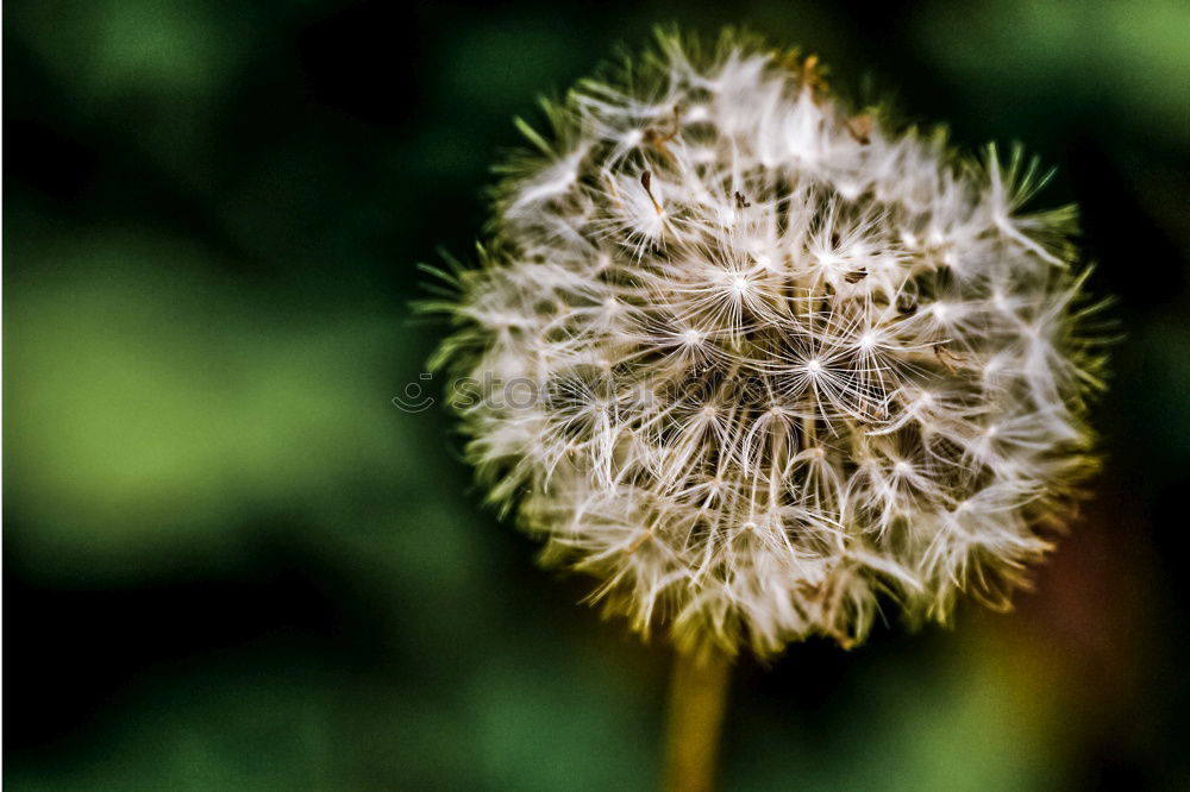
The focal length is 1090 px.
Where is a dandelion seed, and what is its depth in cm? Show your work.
Pixel: (775, 354)
Opposite edges: (494, 226), (1075, 492)
Size in the image = sqrt((1075 - 494)**2 + (492 - 226)**2) = 639 px
Actual size ~ 4.3 cm
Distance = focal length * actual size / size in the image = 1090 * 4.3 / 639 = 7.3 cm
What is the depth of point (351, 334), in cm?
9.8
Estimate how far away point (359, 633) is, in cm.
10.0
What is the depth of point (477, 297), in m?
0.079
